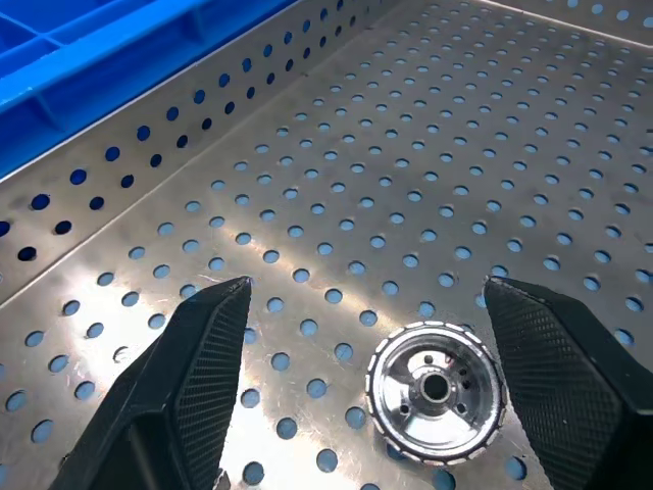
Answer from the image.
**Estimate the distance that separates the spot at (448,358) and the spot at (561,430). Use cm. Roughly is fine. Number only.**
7

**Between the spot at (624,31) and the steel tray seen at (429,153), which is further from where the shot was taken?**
spot at (624,31)

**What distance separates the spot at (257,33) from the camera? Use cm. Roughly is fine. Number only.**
20

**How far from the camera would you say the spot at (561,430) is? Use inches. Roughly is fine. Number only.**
3

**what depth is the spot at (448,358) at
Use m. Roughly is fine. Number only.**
0.14

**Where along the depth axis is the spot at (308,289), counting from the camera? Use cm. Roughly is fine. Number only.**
17

